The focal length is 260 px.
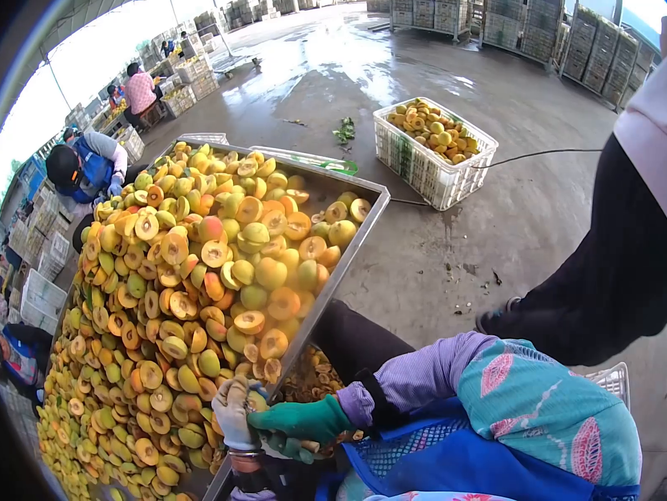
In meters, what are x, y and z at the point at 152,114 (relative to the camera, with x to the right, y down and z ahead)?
(-2.329, -1.670, 2.257)

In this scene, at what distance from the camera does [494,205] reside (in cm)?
103.6

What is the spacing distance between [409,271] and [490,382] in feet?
2.521

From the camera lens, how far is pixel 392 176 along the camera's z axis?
48.69 inches

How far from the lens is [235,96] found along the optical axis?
86.10 inches

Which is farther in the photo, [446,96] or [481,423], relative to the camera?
[446,96]

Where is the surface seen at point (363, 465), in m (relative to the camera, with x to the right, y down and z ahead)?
(0.024, 0.237, 0.206)

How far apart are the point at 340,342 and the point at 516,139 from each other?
67.84 inches

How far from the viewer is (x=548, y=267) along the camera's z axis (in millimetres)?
862

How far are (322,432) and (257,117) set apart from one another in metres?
2.129

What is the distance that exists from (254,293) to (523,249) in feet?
3.542

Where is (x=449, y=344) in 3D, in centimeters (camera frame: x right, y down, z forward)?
(15.4, 12.8, 30.4)

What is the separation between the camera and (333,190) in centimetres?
65.6

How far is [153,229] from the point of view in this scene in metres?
0.460

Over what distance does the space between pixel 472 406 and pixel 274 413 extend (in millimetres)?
247

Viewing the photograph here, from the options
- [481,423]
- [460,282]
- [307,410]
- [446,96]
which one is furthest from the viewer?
[446,96]

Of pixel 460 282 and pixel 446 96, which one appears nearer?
pixel 460 282

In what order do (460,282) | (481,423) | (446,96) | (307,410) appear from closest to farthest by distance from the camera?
(481,423)
(307,410)
(460,282)
(446,96)

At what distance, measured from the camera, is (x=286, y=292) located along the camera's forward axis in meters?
0.490

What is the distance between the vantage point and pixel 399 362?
31.9 centimetres

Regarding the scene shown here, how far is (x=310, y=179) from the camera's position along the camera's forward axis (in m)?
0.686

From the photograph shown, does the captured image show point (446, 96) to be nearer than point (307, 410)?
No

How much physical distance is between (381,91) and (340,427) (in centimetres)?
200.2
